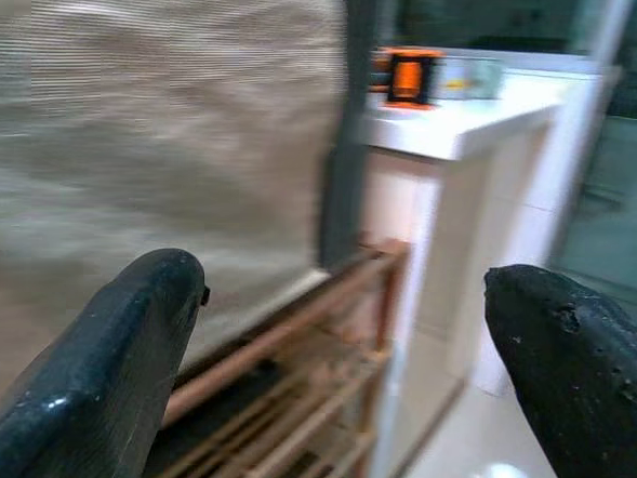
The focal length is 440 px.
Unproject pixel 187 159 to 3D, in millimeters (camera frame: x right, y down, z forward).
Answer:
(-87, -53, 288)

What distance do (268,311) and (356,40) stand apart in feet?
0.89

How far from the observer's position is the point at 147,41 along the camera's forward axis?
241mm

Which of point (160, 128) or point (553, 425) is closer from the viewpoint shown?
point (553, 425)

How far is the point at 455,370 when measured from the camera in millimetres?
1032

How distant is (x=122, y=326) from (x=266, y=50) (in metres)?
0.29

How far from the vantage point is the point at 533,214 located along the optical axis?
3.275ft

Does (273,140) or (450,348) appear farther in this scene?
(450,348)

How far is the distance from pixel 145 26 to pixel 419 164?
0.41 metres

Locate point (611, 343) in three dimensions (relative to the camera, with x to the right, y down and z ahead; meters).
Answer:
(0.043, 0.015, 0.065)

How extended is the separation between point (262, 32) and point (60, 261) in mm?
198

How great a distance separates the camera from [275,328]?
1.437 ft

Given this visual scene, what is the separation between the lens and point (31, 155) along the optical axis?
0.706ft

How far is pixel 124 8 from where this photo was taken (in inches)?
8.89

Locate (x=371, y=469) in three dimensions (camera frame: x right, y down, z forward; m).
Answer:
(0.099, 0.432, 0.825)

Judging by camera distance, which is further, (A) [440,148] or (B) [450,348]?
(B) [450,348]

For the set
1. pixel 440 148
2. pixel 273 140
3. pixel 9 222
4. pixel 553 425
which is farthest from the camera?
pixel 440 148

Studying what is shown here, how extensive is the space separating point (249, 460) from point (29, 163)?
0.43 meters

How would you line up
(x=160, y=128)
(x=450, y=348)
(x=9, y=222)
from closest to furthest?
(x=9, y=222), (x=160, y=128), (x=450, y=348)

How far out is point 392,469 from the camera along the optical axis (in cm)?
86.5

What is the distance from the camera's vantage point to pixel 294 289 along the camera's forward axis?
0.44 meters

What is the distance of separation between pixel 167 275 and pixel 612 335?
0.07m

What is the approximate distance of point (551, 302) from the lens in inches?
3.00
